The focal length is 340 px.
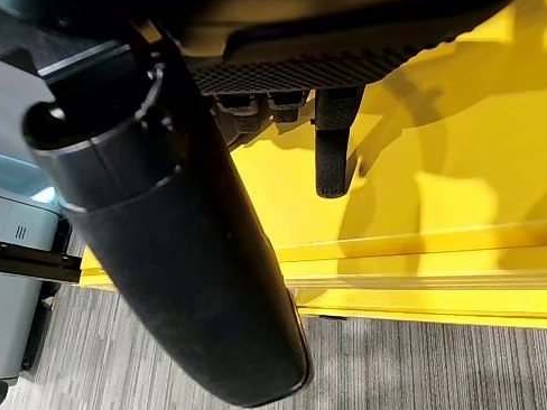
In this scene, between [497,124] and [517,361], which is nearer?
[497,124]

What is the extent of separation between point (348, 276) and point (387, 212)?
37mm

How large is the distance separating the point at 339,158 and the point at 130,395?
1416 millimetres

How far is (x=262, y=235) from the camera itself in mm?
64

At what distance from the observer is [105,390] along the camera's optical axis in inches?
52.51

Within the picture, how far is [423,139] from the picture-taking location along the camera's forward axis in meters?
0.162

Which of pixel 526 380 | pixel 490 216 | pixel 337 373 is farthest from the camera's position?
pixel 337 373

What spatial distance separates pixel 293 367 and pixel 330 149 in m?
0.099

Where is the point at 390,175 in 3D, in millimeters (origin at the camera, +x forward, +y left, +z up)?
(166, -56, 14)

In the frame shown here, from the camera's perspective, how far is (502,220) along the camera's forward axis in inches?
5.19

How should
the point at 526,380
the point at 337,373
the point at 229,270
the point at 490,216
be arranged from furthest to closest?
the point at 337,373 → the point at 526,380 → the point at 490,216 → the point at 229,270

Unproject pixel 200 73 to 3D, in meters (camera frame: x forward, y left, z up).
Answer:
(0.066, 0.014, 0.026)

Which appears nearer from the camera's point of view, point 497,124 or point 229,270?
point 229,270

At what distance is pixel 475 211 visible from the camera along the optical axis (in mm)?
138

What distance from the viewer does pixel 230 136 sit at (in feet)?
0.511

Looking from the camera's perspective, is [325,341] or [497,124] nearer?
[497,124]

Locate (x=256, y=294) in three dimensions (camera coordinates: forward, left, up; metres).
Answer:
(0.060, 0.003, -0.016)

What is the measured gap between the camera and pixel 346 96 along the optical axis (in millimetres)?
117

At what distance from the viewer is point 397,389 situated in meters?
0.682

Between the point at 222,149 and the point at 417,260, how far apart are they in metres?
0.122

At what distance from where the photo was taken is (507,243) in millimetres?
131

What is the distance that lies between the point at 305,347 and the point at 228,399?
2.0 cm
